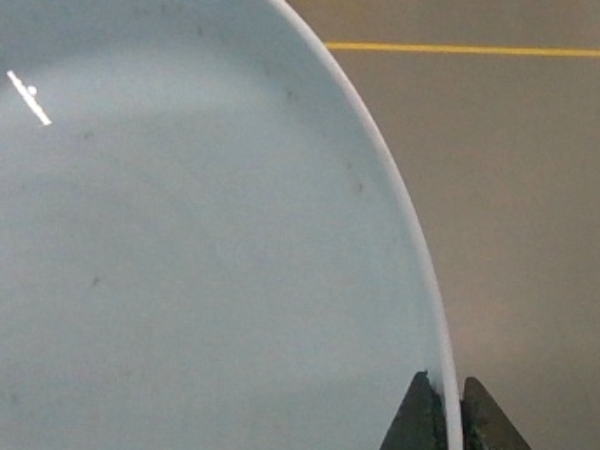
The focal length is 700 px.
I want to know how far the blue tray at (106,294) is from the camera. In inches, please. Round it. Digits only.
5

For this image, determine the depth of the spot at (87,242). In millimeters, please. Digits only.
140

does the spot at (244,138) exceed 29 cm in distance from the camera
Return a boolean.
False

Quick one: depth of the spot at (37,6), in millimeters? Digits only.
140

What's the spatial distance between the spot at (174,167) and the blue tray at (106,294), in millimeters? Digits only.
28

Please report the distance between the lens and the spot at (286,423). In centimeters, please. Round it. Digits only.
11

